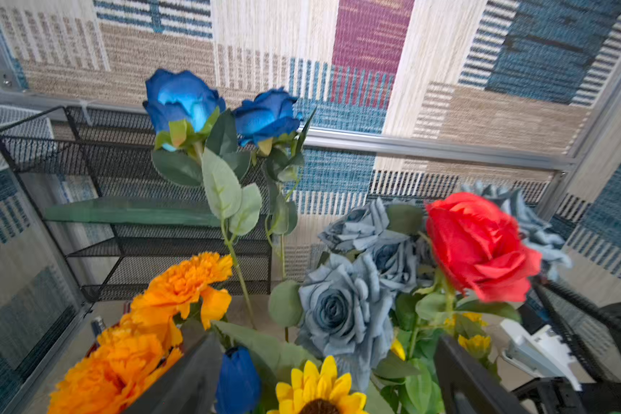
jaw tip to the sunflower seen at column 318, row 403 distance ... 10.7 centimetres
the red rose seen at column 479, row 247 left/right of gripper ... right
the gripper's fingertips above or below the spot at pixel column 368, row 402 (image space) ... above
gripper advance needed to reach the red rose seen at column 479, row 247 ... 6.9 centimetres
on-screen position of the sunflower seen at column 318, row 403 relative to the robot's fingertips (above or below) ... below
